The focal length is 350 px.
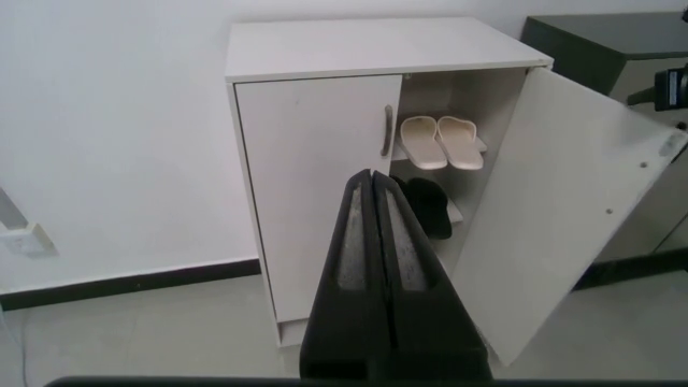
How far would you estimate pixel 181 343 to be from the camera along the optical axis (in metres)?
0.94

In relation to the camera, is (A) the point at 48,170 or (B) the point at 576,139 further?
(A) the point at 48,170

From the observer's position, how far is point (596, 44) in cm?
61.8

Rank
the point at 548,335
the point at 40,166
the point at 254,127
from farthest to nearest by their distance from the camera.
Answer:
1. the point at 548,335
2. the point at 40,166
3. the point at 254,127

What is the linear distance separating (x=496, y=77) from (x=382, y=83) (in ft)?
0.95

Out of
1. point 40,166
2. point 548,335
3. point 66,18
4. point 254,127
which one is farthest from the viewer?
point 548,335

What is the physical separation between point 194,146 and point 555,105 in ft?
2.33

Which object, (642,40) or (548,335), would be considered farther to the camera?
(548,335)

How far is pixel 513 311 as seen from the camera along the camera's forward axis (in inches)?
30.54

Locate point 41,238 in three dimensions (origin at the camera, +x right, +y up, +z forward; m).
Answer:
(-0.727, -0.100, 0.842)

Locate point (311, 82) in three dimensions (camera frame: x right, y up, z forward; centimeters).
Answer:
(-4.2, 15.3, 46.8)

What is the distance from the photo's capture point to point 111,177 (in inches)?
31.20

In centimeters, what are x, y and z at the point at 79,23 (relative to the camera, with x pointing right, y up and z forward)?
(-45.3, 29.9, 60.1)

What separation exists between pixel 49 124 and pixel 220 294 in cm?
59.8

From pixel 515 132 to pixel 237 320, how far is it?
845 millimetres

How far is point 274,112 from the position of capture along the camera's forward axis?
1.583 feet

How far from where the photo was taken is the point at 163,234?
92.9cm

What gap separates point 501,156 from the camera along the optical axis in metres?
0.67

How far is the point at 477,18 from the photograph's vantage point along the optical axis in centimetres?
74.6

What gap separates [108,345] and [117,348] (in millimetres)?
29

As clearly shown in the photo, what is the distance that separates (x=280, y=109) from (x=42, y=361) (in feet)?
3.17

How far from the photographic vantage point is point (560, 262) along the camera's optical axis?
25.19 inches

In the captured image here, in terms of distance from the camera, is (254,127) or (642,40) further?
(642,40)
